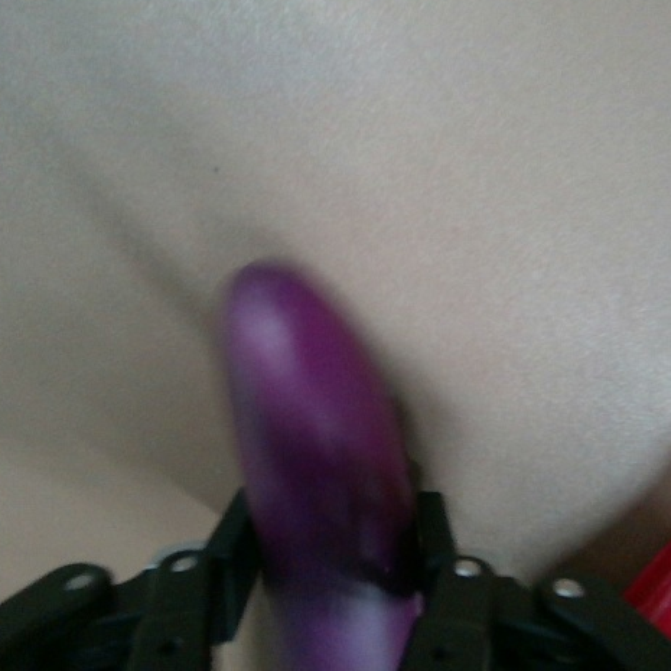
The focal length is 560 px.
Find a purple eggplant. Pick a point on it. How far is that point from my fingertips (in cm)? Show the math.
Where the fingertips would meet: pixel (340, 542), depth: about 16.4 cm
Purple eggplant: pixel (321, 448), depth: about 12.6 cm
Forward = object depth - fingertip depth = 12.6 - 16.4 = -3.8 cm
Right of the fingertips: about -0.2 cm
Down from the fingertips: about -3.6 cm
Straight-line distance = sqrt(forward^2 + right^2 + down^2) = sqrt((-3.8)^2 + (-0.2)^2 + (-3.6)^2) = 5.2 cm
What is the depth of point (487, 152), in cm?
14.2
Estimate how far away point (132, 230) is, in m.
0.148
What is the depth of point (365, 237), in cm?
14.6
